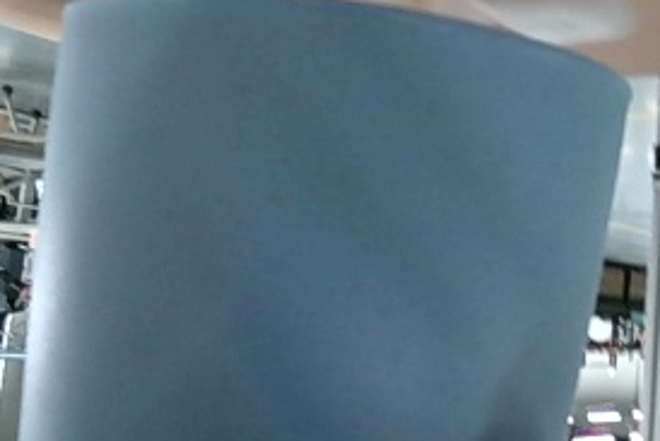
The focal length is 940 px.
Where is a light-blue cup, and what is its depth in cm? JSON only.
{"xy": [326, 225], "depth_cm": 9.0}
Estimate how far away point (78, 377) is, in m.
0.10
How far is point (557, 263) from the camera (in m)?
0.10
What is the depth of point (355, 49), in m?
0.09
